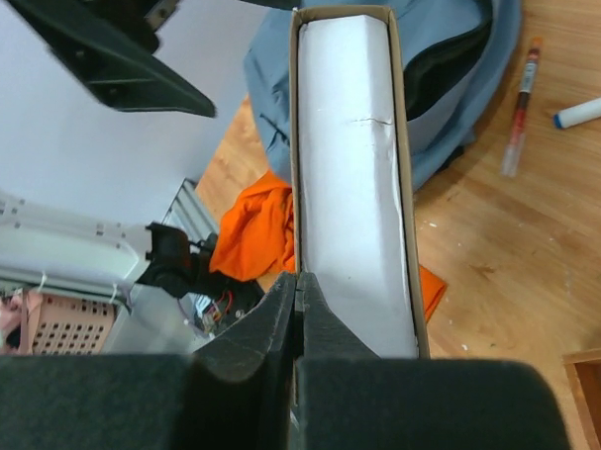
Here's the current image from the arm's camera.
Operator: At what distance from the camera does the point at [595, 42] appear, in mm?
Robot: Approximately 364 millimeters
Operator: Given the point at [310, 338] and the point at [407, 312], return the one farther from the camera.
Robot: The point at [407, 312]
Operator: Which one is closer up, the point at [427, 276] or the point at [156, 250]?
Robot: The point at [427, 276]
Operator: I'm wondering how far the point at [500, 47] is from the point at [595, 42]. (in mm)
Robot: Approximately 78 millimeters
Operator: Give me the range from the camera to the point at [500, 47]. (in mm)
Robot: Approximately 392 millimeters
